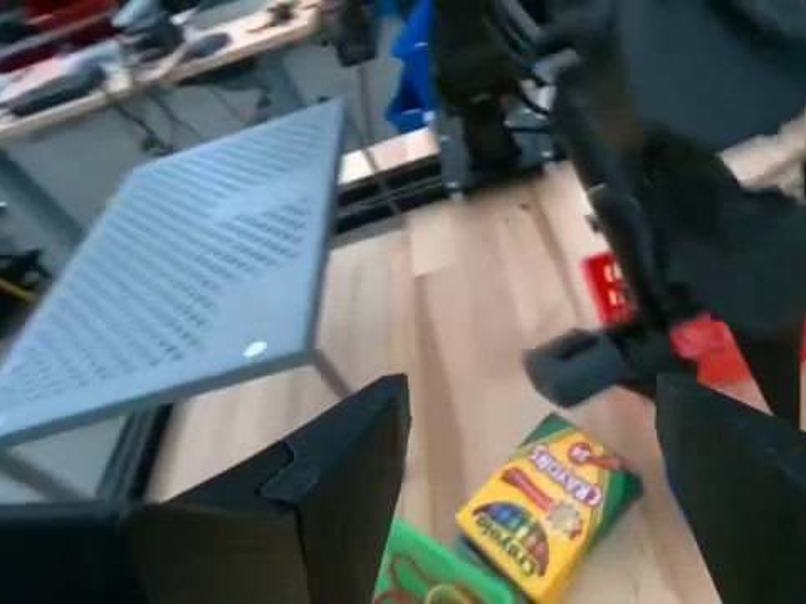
Q: How much higher or lower than the tool line is the yellow crayon box near 551,502, as seen by the wrist camera?
A) 168 mm up
B) 168 mm down
A: B)
Q: What distance along the pointing axis separates the jaws from the yellow crayon box near 551,502?
A) 327 mm
B) 172 mm
A: B)
Q: What lateral offset separates the yellow crayon box near 551,502 from the gripper's fingertips?
A) 29 mm right
B) 29 mm left
A: A)
